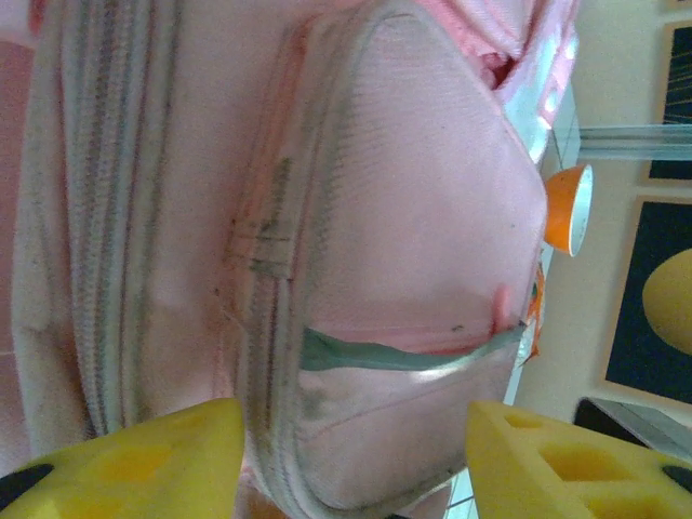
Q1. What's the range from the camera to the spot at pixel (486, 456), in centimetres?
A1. about 8.0 centimetres

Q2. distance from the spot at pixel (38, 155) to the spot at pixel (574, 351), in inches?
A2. about 30.4 inches

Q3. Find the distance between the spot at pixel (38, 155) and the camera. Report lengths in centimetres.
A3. about 9.2 centimetres

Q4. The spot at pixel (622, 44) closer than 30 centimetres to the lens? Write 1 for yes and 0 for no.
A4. 0

